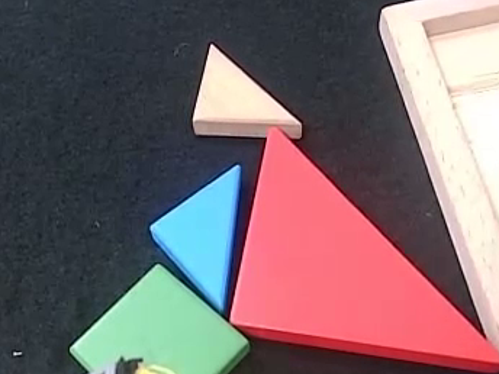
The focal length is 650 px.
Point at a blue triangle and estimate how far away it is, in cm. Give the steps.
Position in the image: (202, 232)
Endpoints: (151, 233), (236, 240)
Span in pixels = √((236 − 151)² + (240 − 233)²) = 85 px
True span ≈ 2.4 cm
Depth = focal length × true span ÷ span in pixels = 650 × 2.4 ÷ 85 = 18.4 cm
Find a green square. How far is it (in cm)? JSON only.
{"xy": [161, 334], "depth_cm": 16.9}
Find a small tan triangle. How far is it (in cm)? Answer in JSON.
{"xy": [238, 94], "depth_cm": 20.2}
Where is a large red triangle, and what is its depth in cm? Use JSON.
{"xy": [332, 279], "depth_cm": 16.8}
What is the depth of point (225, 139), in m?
0.20
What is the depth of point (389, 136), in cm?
19.0
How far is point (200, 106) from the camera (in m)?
0.20
